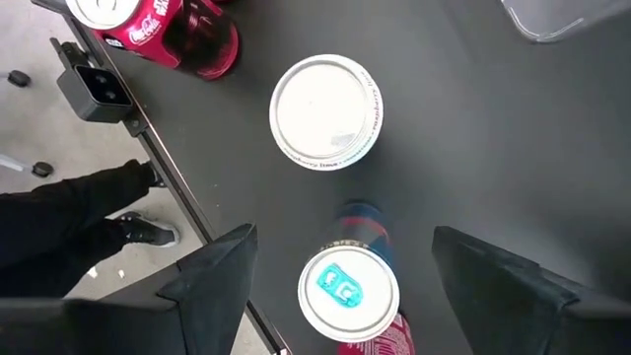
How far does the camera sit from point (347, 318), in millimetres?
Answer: Around 170 millimetres
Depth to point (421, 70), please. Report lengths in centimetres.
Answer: Around 27.3 centimetres
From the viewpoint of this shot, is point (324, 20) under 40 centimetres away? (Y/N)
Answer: Y
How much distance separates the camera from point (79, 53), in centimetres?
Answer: Around 31.2 centimetres
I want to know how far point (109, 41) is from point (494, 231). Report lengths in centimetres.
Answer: Around 32.6 centimetres
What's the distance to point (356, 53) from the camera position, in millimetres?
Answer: Around 282 millimetres
